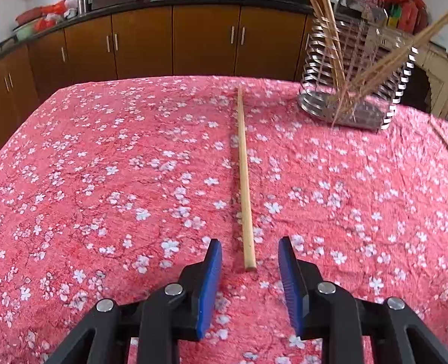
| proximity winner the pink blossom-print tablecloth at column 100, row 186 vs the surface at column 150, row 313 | the surface at column 150, row 313 |
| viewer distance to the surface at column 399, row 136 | 10.5 in |
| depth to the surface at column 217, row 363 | 3.7 in |
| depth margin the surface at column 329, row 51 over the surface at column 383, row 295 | 3.9 in |
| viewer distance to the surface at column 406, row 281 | 4.7 in |
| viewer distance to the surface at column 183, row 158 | 8.1 in |
